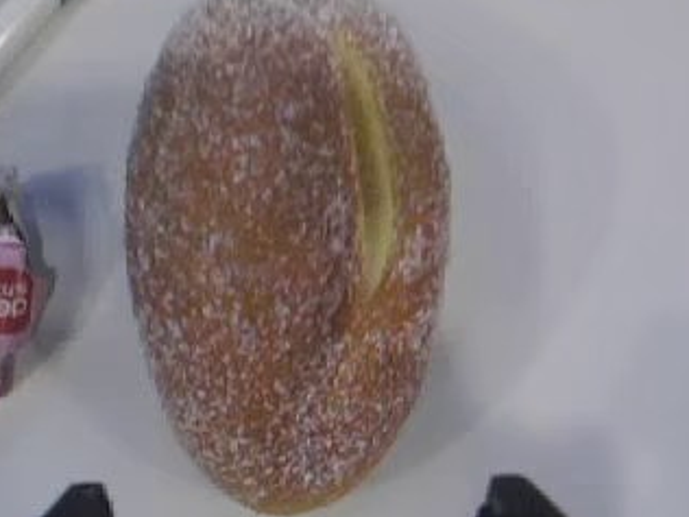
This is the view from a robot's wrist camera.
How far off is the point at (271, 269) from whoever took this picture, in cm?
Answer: 18.3
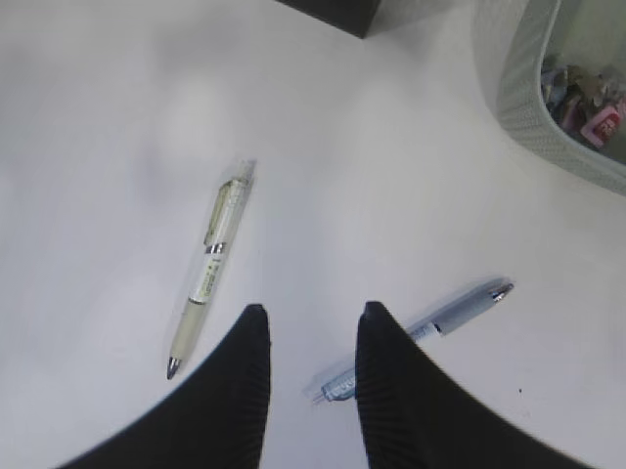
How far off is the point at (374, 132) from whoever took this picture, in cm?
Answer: 30.7
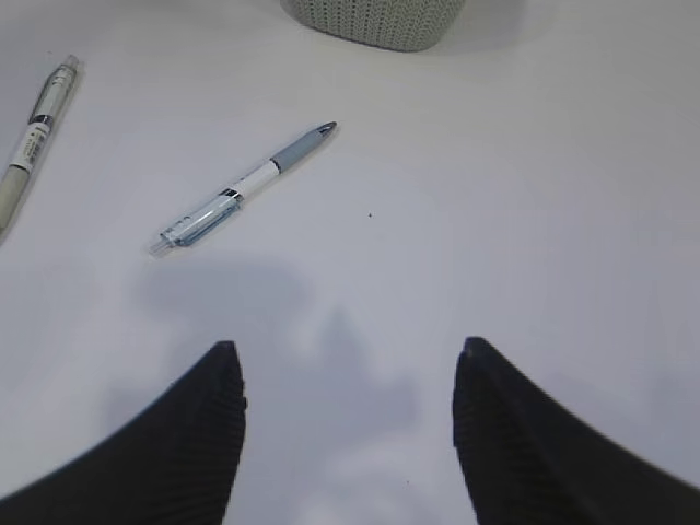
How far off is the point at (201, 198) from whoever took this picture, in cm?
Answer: 34.1
